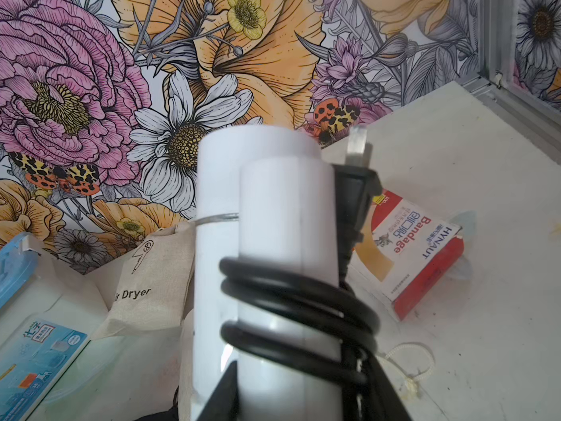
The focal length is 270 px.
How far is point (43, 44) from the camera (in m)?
0.42
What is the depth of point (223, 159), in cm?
9.7
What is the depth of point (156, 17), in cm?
41.4
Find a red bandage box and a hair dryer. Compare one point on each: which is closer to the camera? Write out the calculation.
Red bandage box: at (416, 257), depth ≈ 27.7 cm
Hair dryer: at (279, 215), depth ≈ 7.9 cm
Depths: 7.9 < 27.7
Answer: hair dryer
